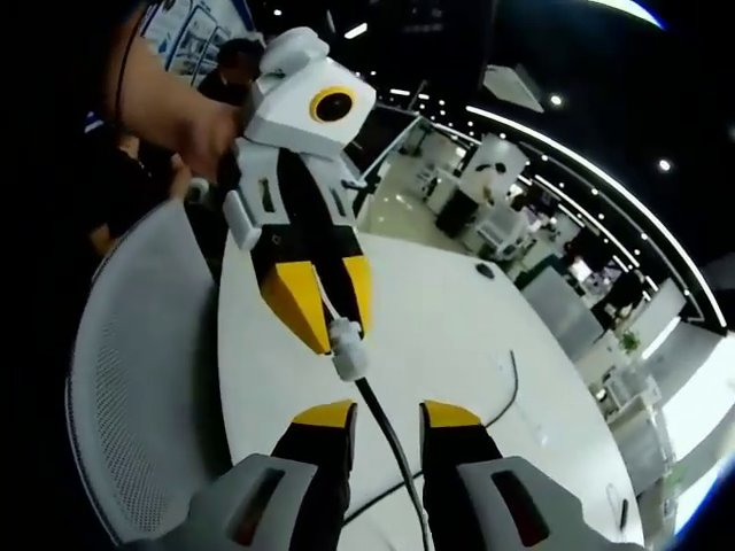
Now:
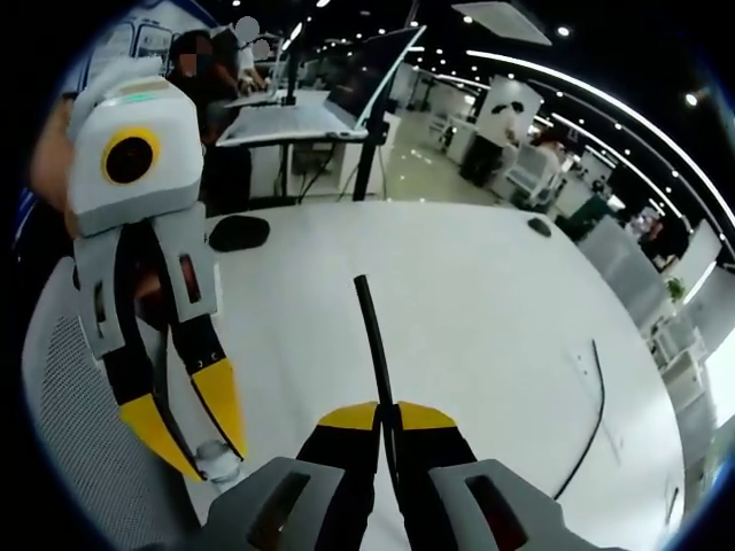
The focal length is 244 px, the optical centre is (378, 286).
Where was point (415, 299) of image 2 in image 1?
[380, 293]
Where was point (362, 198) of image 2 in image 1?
hidden
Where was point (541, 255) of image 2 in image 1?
[482, 290]
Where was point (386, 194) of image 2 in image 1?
[368, 230]
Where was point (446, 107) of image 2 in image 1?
[436, 157]
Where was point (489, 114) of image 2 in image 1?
[473, 171]
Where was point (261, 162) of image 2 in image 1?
hidden
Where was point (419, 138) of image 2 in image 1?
[405, 184]
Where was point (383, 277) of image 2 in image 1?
hidden
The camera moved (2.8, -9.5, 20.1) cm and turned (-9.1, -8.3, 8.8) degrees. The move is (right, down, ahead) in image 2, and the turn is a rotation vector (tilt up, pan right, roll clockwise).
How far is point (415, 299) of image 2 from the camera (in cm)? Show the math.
In image 1: (380, 293)
Lens distortion: small
Corrected for the turn = (380, 293) rotated by (9.1, 8.3, -8.8) degrees = (414, 251)
Parallax in y = 251 - 299 = -48 px
Pixels from centre = 251 - 286 = -35 px
Depth = (focal length * move down - pixels from centre * move ahead) / parallax = (244 * (-9.5) - (-35) * 20.1) / (-48) = (-2318 - (-703.5)) / (-48) = -1614.5 / (-48) = 33.6 cm
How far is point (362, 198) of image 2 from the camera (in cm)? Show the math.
In image 1: hidden, so can't triangulate
Depth: about 61.8 cm
